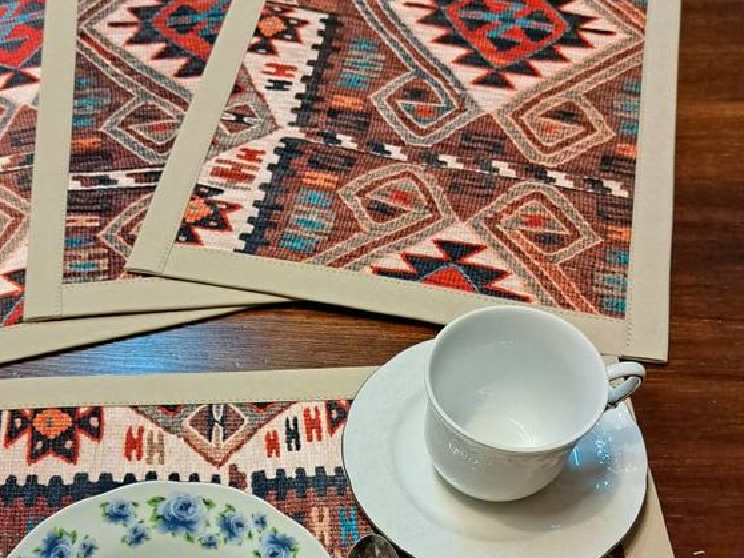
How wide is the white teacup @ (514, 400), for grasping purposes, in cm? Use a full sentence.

The breadth of the white teacup @ (514, 400) is about 8.9 cm.

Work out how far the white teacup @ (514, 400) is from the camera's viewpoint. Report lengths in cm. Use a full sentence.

The white teacup @ (514, 400) sits 66.9 cm from the camera.

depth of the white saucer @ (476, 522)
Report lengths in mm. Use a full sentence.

In this image, the depth of the white saucer @ (476, 522) is roughly 658 mm.

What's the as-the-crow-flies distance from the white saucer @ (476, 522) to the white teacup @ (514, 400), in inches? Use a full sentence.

The distance of the white saucer @ (476, 522) from the white teacup @ (514, 400) is about 2.6 in.

